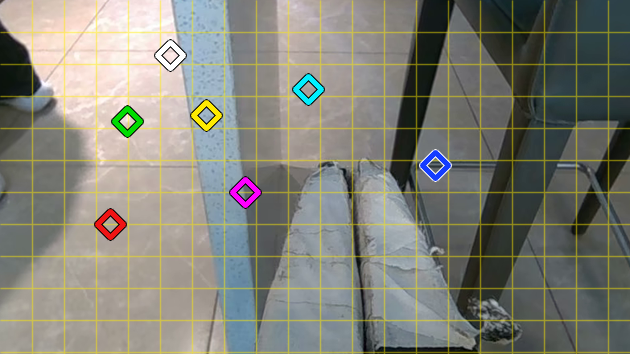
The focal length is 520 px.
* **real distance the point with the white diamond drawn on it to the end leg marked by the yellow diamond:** 1.31 m
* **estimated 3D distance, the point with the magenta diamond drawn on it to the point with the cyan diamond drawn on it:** 1.03 m
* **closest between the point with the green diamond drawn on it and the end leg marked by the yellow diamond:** the end leg marked by the yellow diamond
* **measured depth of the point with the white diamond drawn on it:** 1.65 m
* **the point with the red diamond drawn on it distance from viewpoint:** 1.05 m
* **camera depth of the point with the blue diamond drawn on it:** 1.00 m
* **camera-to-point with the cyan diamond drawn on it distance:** 1.50 m
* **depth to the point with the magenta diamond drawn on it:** 0.50 m
